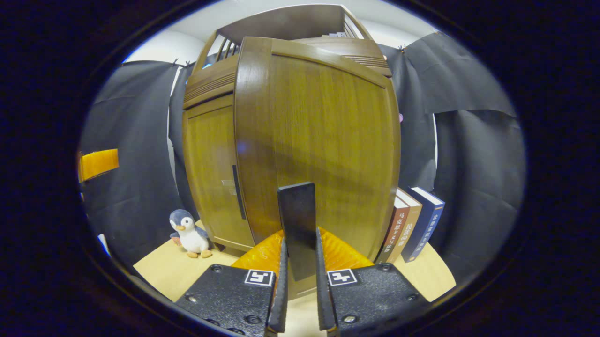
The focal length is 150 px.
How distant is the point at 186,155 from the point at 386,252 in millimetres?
692

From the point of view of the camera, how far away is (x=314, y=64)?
136 millimetres

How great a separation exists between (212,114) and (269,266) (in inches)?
15.09

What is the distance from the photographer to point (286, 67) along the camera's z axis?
12.3 centimetres

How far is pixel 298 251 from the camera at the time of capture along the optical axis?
124 mm

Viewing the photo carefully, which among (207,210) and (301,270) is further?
(207,210)

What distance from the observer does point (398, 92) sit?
2.356 ft

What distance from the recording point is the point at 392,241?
0.338 m

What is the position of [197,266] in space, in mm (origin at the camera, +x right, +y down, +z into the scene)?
(-416, 427, 373)

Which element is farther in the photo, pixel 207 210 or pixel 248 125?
pixel 207 210

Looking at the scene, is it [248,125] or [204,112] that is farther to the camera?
[204,112]

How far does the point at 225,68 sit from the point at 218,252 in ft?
2.444

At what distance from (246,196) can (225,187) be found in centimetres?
25.8

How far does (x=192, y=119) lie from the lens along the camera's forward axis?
1.037 feet

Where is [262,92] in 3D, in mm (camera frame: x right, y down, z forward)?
(-37, -87, 123)

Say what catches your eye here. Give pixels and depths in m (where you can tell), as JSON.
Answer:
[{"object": "light wooden floor", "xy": [164, 271]}, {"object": "toy penguin", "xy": [189, 233], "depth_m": 0.408}]

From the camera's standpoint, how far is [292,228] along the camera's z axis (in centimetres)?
12.2

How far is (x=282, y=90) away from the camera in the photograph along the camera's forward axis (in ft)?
0.424
